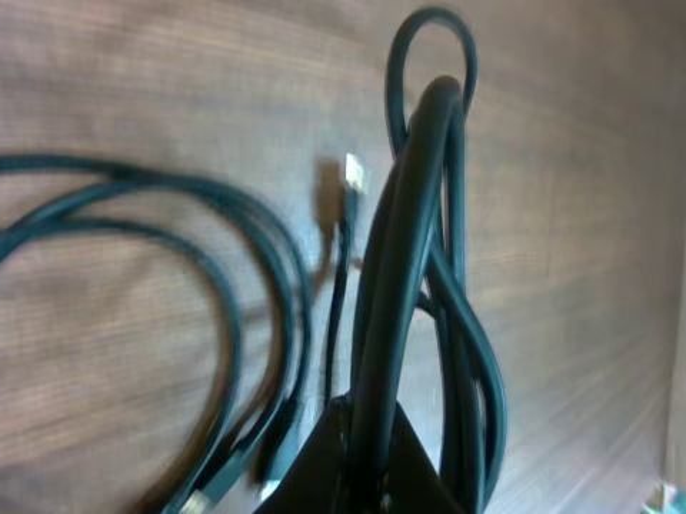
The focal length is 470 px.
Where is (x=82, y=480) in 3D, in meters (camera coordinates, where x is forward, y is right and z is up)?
(0.162, -0.089, -0.077)

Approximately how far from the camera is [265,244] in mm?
200

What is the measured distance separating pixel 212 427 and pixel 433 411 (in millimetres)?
152

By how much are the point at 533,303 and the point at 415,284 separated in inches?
12.99

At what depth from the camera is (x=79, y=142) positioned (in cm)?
15.2

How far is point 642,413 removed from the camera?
0.617 metres

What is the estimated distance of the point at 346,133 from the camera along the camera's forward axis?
0.734ft

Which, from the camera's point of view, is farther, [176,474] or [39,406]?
[176,474]

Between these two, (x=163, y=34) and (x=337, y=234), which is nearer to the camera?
(x=163, y=34)

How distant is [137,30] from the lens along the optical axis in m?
0.160

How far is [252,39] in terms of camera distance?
7.39 inches

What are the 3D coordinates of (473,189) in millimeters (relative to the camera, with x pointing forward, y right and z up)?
(298, 85, 44)

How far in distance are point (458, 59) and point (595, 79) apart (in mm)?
212

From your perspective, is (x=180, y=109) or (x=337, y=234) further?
(x=337, y=234)

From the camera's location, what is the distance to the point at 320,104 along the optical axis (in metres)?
0.213

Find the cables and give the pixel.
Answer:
[400, 244]

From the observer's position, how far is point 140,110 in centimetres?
16.3

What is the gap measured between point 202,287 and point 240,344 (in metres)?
0.031
